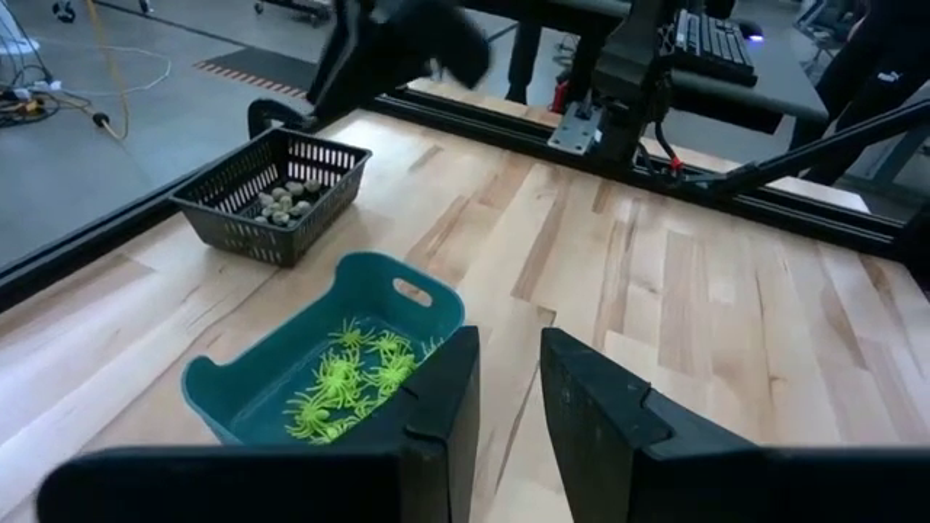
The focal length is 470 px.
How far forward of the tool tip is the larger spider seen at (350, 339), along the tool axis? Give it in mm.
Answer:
204
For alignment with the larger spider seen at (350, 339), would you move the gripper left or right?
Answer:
left
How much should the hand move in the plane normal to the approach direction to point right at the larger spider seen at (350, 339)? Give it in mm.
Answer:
96 to the left / 110 down
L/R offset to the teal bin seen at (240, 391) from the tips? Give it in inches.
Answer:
5.8 to the left
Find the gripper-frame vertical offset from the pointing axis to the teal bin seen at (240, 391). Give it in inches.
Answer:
4.4 down
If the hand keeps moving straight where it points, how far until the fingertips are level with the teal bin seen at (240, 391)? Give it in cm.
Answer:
14.2
